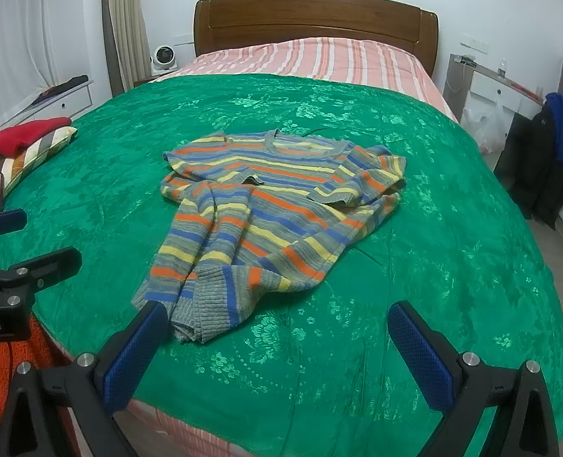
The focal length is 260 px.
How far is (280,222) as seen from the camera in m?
0.320

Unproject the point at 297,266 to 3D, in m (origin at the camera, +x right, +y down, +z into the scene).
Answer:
(0.017, 0.040, 0.271)

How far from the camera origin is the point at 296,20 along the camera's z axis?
139.1 centimetres

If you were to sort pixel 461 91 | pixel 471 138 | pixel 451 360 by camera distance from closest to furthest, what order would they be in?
pixel 451 360 → pixel 471 138 → pixel 461 91

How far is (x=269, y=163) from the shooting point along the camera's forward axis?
45.1cm

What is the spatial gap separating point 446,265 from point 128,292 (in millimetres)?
393

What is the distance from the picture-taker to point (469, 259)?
297mm

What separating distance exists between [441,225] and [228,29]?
2011mm

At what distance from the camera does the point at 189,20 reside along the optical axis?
158.7 cm

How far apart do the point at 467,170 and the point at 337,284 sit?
0.467 m

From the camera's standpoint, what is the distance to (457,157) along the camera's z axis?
51.9 cm

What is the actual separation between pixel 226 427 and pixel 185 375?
6.0 centimetres

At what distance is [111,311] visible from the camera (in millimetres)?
234

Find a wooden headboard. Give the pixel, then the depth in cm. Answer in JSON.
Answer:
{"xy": [315, 18], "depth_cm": 135.8}

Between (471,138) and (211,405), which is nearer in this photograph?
(211,405)

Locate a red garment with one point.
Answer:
(28, 140)

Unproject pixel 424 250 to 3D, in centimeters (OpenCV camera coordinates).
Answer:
(19.2, 2.9, 31.2)

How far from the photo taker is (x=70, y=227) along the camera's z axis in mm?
324

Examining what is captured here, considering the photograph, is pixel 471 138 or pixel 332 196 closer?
pixel 332 196
